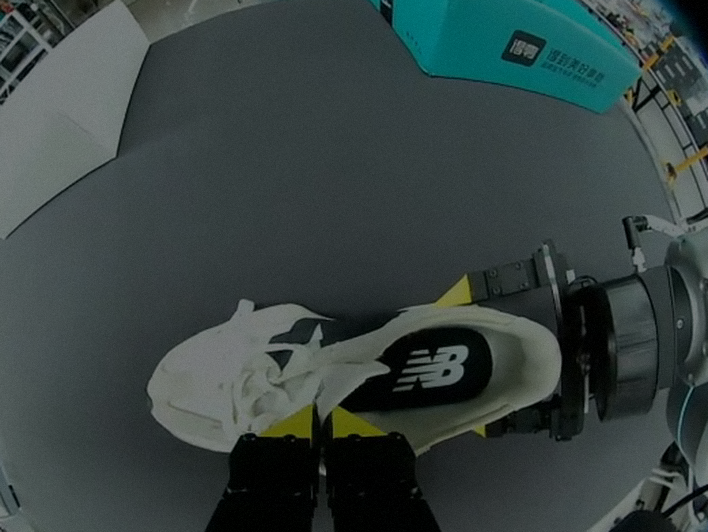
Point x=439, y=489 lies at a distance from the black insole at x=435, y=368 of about 5.4 inches.
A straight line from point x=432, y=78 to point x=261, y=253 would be 11.8 inches long.
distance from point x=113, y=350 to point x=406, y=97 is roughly 16.8 inches
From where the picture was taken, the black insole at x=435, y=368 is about 7.6 inches away.
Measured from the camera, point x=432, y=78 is 11.8 inches away.
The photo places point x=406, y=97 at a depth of 11.3 inches.
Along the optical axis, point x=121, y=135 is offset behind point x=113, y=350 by 2.1 inches.
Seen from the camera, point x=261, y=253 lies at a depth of 9.5 inches.
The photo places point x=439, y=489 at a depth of 8.0 inches.
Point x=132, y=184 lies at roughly 9.9 inches from the camera.
